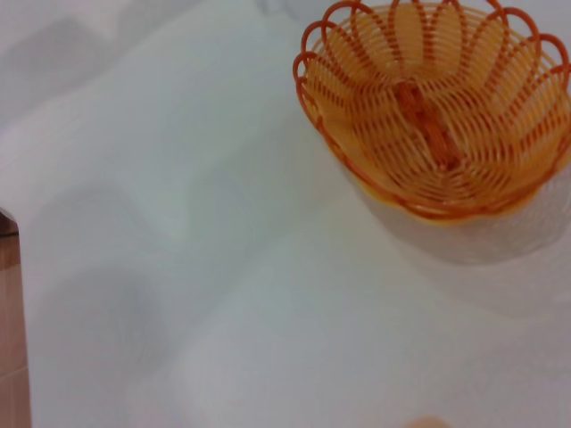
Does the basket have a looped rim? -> Yes, it does.
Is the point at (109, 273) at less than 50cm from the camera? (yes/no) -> yes
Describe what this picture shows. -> An orange and yellow woven basket with a looped rim sits on a pale surface, with a reddish-brown strip in the bottom of it.
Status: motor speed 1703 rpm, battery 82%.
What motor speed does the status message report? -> The reported motor speed is 1703 rpm.
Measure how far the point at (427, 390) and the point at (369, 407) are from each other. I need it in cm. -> 2.8
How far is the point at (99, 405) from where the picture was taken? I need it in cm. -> 27.7
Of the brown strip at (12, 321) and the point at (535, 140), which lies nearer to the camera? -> point at (535, 140)
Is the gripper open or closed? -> Can't tell; it isn't clearly visible.
